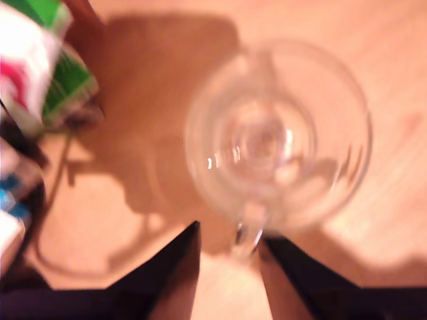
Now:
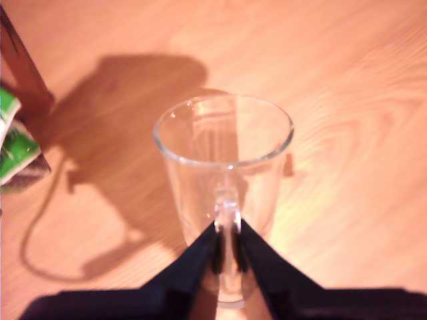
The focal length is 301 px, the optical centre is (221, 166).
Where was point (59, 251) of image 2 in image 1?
[121, 209]
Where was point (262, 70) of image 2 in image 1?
out of view
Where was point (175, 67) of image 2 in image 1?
out of view
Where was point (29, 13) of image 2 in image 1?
out of view
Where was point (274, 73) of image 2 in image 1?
out of view
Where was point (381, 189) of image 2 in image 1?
out of view
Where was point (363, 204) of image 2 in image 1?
out of view
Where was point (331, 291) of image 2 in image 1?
on the gripper
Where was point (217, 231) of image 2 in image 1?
on the gripper
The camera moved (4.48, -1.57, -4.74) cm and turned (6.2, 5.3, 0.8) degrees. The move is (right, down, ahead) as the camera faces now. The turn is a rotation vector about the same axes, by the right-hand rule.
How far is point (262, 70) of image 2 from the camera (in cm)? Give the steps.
Match in image 1: out of view, so can't triangulate
Depth by eye ≈ 27.7 cm
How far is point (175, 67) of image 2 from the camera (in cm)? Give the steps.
Match in image 1: out of view, so can't triangulate
Depth by eye ≈ 27.9 cm
